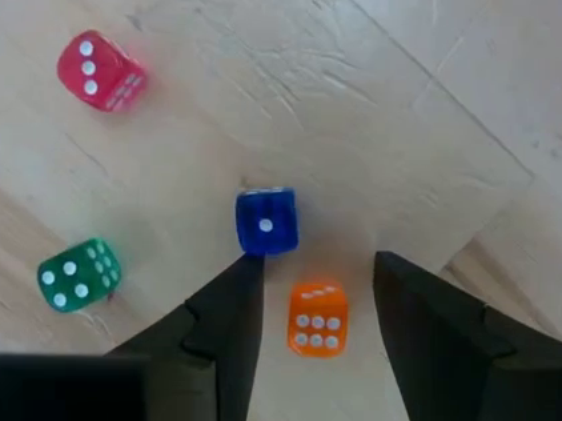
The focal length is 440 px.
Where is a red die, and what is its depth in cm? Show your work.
Pixel: (101, 76)
Endpoints: (79, 98), (120, 49)
Size in the image = sqrt((120 - 79)**2 + (98 - 49)**2) = 64 px
Actual size ~ 1.4 cm
Distance from the camera = focal length * actual size / size in the image = 440 * 1.4 / 64 = 9.6 cm
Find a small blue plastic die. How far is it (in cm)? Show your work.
Pixel: (268, 227)
Endpoints: (263, 190), (269, 253)
Size in the image = sqrt((269 - 263)**2 + (253 - 190)**2) = 63 px
Actual size ~ 1.5 cm
Distance from the camera = focal length * actual size / size in the image = 440 * 1.5 / 63 = 10.5 cm
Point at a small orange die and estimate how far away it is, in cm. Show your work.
Pixel: (318, 325)
Endpoints: (318, 283), (318, 357)
Size in the image = 357 - 283 = 74 px
Actual size ~ 1.7 cm
Distance from the camera = focal length * actual size / size in the image = 440 * 1.7 / 74 = 10.1 cm
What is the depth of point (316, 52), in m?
0.104
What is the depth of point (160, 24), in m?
0.105
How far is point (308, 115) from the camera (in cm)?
10.6
